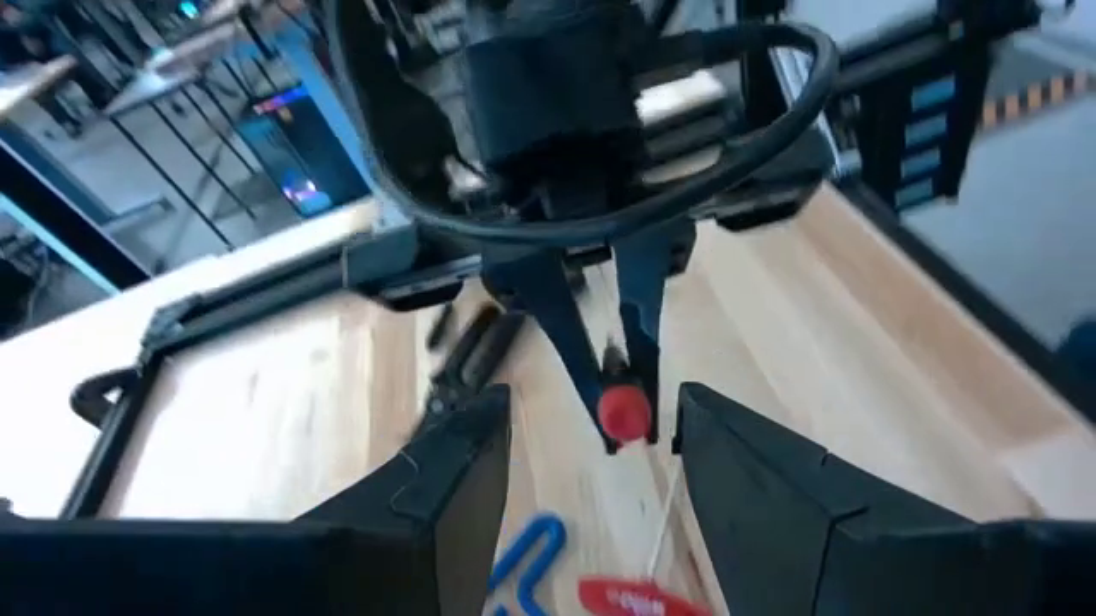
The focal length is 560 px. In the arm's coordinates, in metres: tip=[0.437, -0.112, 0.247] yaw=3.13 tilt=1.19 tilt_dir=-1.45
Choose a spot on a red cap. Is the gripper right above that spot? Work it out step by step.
Red cap: pixel (624, 413)
Where the gripper would land: below the picture
Error right in the picture ≈ -0.001 m
Error up in the picture ≈ 0.021 m
Picture right, in the arm's axes = (cos(yaw), sin(yaw)) = (cos(3.13), sin(3.13)) = (-1.000, 0.012)
Picture up, in the arm's axes = (-sin(yaw), cos(yaw)) = (-0.012, -1.000)
Move = error right × picture right + error up × picture up = -0.001 × (-1.000, 0.012) + 0.021 × (-0.012, -1.000) = (0.001, -0.021) m
New position = tip + move = (0.437, -0.112) + (0.001, -0.021) = (0.438, -0.133) m
Distance to move = √(0.001² + (-0.021)²) = 0.021 m
Lined up (within 0.02 m)? 0.021 ≥ 0.02, so no
